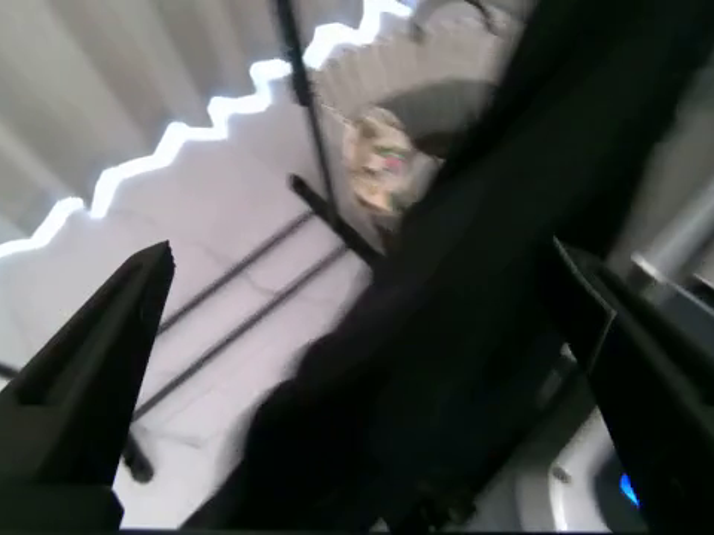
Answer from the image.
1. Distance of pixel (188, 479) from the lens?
Around 97.6 centimetres
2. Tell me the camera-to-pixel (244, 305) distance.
Around 116.5 centimetres
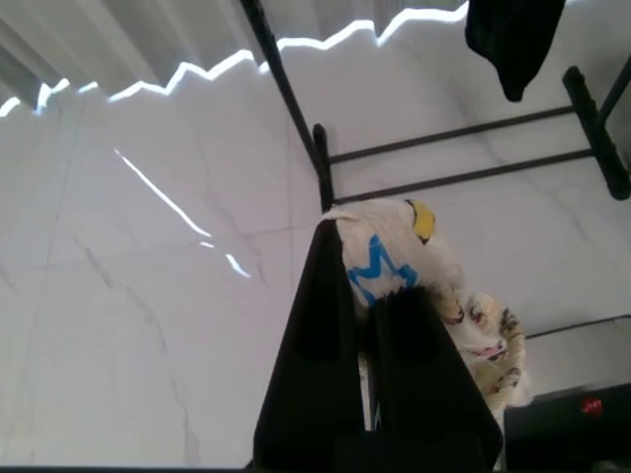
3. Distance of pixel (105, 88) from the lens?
Around 152.4 centimetres
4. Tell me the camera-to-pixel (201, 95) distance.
Around 142.7 centimetres
